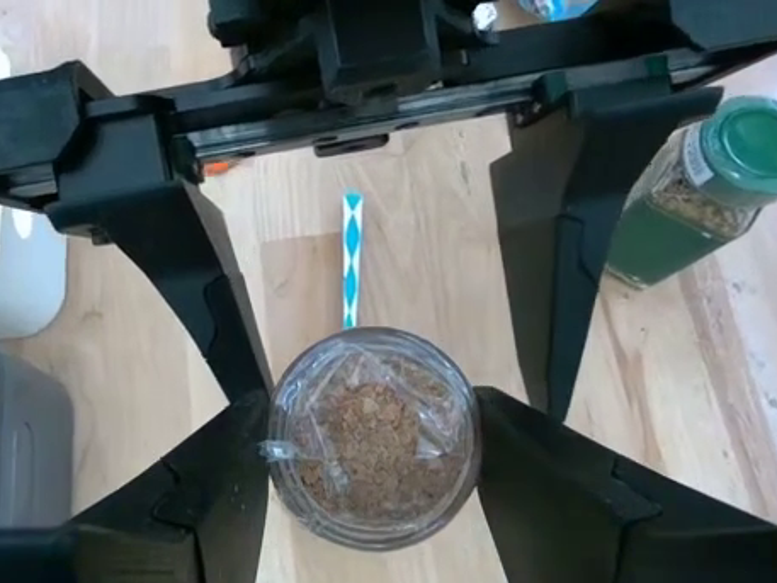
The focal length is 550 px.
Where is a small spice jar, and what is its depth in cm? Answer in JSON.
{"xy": [371, 449], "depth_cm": 9.7}
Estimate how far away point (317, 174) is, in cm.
33.8
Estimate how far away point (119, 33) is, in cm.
37.2
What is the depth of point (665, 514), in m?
0.059
